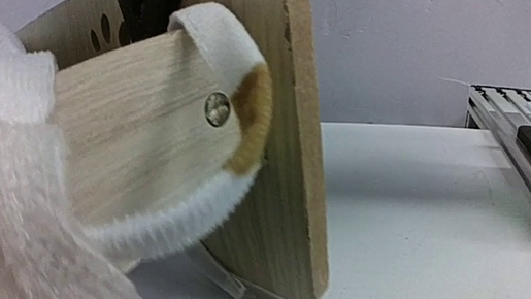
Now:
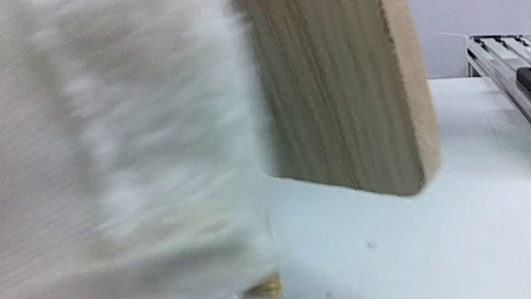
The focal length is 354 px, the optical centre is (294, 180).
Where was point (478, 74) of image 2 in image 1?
[477, 126]
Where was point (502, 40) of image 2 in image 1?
[503, 92]
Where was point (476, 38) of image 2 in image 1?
[478, 87]
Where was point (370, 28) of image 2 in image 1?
moved
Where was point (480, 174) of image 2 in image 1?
[474, 239]
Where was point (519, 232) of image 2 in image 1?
out of view
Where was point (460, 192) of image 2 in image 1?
[452, 257]
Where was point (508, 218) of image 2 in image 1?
[499, 291]
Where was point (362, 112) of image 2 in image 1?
moved
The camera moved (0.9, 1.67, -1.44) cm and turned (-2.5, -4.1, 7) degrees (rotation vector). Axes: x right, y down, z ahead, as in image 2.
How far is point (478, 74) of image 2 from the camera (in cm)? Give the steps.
Match in image 1: (477, 126)
Lens distortion: too large to triangulate
Estimated depth ≈ 34.8 cm
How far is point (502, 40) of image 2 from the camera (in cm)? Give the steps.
Match in image 1: (503, 92)
Lens distortion: too large to triangulate
Estimated depth ≈ 34.1 cm
